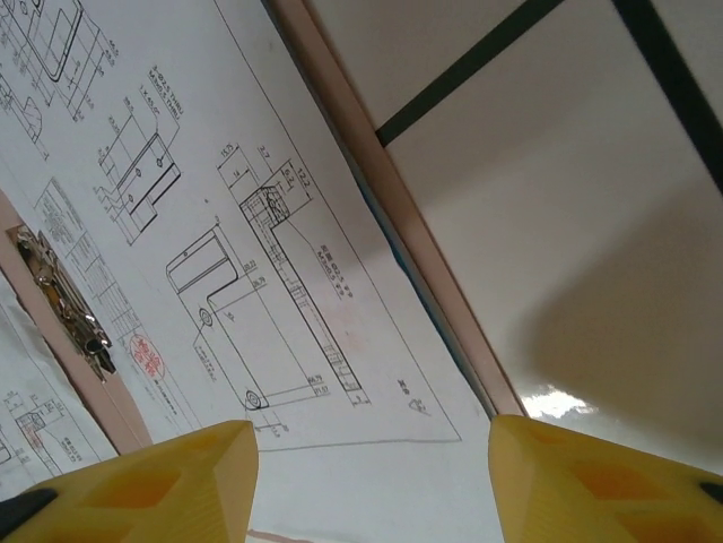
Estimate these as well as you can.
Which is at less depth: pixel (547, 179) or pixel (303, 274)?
Pixel (547, 179).
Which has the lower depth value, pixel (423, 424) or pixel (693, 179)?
Pixel (693, 179).
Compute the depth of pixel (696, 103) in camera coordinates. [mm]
65 mm.
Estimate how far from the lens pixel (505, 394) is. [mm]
105 mm.
